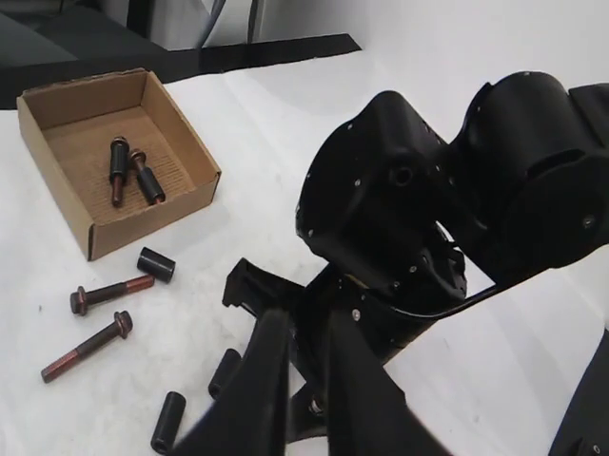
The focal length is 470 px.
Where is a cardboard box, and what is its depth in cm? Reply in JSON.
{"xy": [70, 121], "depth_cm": 48.3}
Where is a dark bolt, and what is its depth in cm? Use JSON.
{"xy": [121, 327], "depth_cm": 35.8}
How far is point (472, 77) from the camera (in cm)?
69.2
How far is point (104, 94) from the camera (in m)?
0.495
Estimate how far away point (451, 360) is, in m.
0.470
